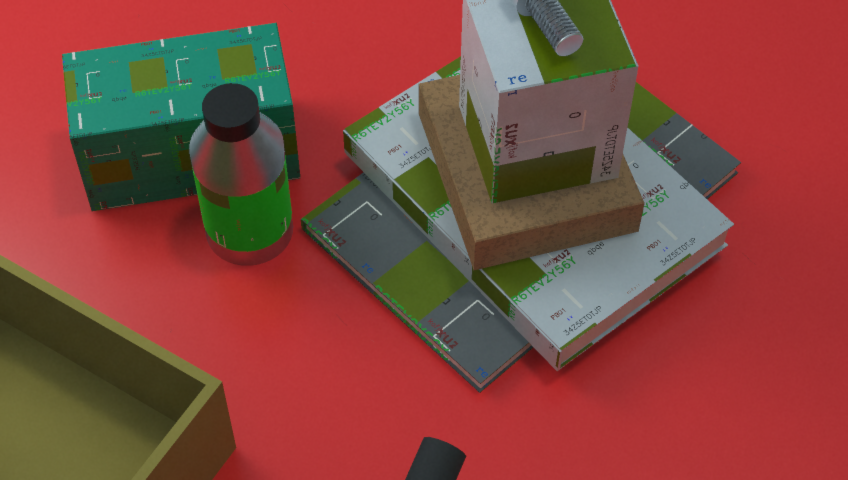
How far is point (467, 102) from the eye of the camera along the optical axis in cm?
87.7

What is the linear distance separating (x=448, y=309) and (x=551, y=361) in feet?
0.220

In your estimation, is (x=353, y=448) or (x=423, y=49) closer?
(x=353, y=448)

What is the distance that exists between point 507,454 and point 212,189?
0.216 metres

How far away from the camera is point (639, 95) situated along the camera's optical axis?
978 mm

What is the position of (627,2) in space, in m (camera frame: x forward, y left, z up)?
(1.036, -0.134, 0.156)

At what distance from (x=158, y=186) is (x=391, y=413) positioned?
0.200 metres

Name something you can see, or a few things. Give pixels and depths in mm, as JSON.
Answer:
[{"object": "bottle", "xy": [241, 178], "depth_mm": 852}, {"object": "box", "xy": [544, 98], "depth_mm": 800}]

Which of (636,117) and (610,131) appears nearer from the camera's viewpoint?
(610,131)

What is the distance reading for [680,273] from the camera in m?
0.901

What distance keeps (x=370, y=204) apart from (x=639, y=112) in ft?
0.586

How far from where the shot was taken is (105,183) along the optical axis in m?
0.921

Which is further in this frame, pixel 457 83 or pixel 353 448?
pixel 457 83

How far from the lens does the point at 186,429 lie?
0.780 metres

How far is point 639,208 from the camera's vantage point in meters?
0.873

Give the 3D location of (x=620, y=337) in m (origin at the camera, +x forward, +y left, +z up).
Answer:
(0.895, -0.112, -0.055)

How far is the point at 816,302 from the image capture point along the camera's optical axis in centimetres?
90.9

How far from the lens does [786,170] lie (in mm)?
961
